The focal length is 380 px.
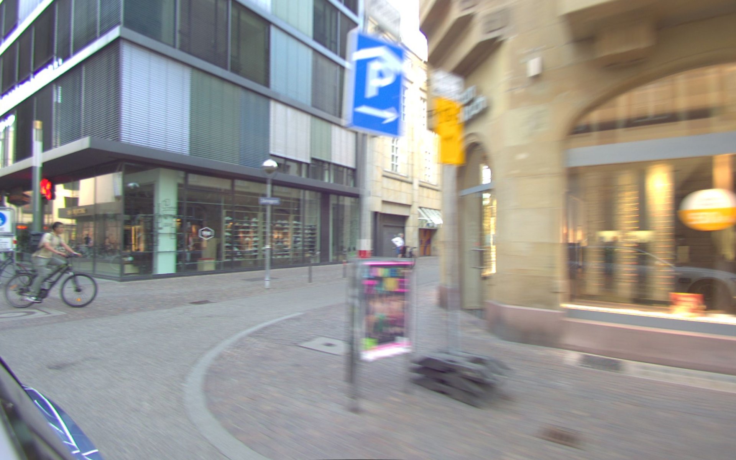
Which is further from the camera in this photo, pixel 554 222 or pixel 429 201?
pixel 429 201

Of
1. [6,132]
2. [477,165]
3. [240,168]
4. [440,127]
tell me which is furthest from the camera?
[6,132]

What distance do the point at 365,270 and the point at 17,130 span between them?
57.9 feet

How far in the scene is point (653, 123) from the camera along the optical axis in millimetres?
6166

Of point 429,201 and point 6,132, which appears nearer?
point 6,132

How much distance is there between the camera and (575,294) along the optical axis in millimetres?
5230

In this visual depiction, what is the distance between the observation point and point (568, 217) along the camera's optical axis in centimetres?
510

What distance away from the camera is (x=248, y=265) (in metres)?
17.6

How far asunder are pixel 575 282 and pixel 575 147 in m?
1.79

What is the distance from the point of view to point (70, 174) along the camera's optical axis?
1463 cm

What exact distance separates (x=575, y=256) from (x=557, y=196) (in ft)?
3.04

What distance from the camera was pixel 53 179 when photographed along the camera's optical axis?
15.7 metres

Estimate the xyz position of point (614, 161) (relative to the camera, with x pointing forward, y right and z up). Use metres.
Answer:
(4.97, 3.27, 0.85)

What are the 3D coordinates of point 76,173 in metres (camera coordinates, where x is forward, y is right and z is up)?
(14.40, -10.74, 2.03)

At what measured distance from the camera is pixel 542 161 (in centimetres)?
516

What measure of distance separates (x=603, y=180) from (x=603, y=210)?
1.31 ft

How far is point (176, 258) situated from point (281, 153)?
6417 mm

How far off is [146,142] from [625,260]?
43.6ft

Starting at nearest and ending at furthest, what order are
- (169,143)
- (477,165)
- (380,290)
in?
(477,165) → (380,290) → (169,143)

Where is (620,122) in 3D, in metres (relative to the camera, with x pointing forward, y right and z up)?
(6.83, 4.62, 1.84)

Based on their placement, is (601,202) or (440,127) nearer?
(440,127)

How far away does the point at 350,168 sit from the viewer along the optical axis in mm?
21642

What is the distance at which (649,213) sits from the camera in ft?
55.9
